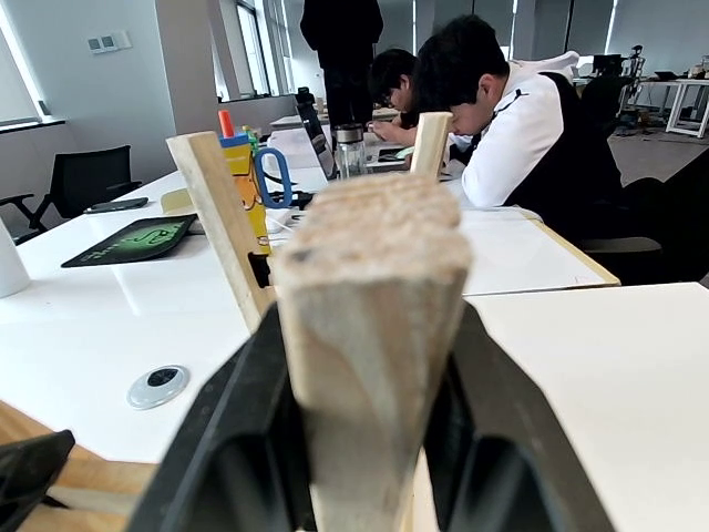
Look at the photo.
What depth would a depth sensor at the camera report for pixel (606, 416) (m)? Just the number.
=> 0.277
What distance separates pixel (209, 207) from pixel (164, 325) (m)? Just the number.
=> 0.375
Could you estimate how far pixel (236, 242) is from the camera (m)? Just the number.
=> 0.158
Pick the nearer of pixel (209, 207) and pixel (468, 196).
=> pixel (209, 207)
